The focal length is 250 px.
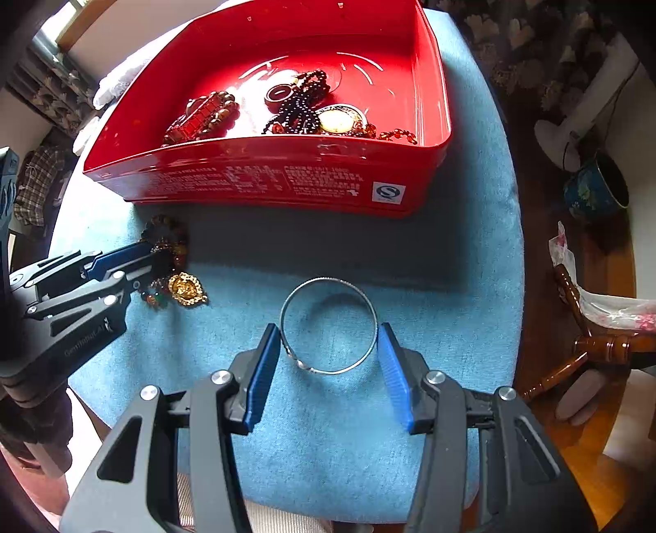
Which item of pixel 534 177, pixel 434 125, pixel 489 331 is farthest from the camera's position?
pixel 534 177

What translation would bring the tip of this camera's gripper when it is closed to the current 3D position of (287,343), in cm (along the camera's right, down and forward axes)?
(-2.4, 0.5, 0.6)

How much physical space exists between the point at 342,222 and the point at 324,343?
2.76 inches

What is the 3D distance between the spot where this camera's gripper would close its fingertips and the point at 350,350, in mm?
13

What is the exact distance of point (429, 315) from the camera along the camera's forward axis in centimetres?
12.9

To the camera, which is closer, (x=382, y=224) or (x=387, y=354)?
(x=387, y=354)

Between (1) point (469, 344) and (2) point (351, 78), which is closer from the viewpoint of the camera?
(1) point (469, 344)

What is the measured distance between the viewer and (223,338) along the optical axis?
0.142m

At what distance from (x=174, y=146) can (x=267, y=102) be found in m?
0.108

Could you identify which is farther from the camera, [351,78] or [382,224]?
[351,78]

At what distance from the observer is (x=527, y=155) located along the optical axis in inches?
25.81

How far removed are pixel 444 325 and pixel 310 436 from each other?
100 millimetres

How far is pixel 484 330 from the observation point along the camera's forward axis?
0.123 metres

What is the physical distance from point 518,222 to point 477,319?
0.244ft

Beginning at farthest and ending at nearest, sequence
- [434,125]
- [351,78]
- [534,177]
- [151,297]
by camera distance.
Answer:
[534,177], [351,78], [151,297], [434,125]

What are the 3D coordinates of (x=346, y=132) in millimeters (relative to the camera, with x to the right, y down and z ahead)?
(11, -90, 147)

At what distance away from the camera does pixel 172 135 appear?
0.167 meters

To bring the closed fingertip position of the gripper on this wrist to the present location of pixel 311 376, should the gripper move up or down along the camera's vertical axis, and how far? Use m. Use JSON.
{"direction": "down", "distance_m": 0.023}

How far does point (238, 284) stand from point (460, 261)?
133 mm

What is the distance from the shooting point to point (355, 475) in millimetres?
114

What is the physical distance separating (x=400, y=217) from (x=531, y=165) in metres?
0.944

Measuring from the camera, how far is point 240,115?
6.93 inches

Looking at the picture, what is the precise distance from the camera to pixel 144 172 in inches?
4.55

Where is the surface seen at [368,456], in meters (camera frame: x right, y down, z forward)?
(0.023, 0.110, 0.116)

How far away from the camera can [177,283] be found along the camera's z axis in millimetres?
146

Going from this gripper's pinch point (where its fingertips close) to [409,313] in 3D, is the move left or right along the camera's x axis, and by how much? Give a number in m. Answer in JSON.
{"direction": "right", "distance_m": 0.043}

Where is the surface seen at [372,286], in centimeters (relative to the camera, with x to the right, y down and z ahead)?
(2.4, 1.0, 13.7)
